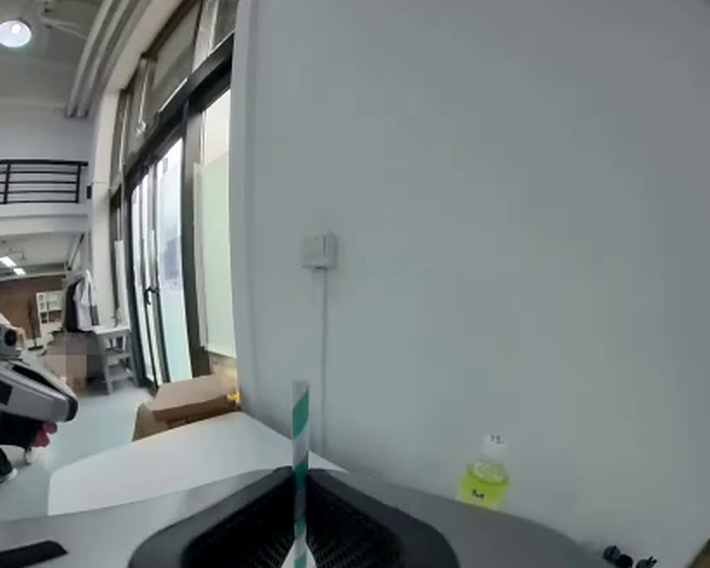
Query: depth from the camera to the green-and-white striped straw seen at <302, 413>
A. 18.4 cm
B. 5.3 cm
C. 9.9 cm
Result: C
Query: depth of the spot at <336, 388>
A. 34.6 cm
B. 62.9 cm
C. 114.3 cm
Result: B
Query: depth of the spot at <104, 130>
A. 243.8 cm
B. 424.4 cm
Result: A
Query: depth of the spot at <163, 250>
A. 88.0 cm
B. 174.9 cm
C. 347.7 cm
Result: B
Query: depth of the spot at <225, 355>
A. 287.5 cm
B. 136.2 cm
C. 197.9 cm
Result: B
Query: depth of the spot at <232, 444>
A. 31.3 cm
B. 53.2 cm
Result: B
